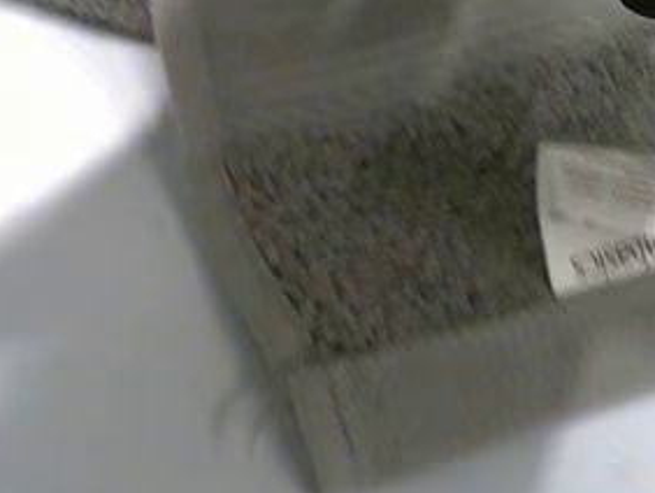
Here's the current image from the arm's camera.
the spot at column 528, row 394 camera depth (centimetres) ... 15.2
range to the spot at column 22, row 108 (centimetres) ... 16.7
the spot at column 270, row 287–the spot at column 435, row 463 distance (centimetres) ... 3.7
the spot at column 235, row 224 distance from lens (centimetres) ... 15.6
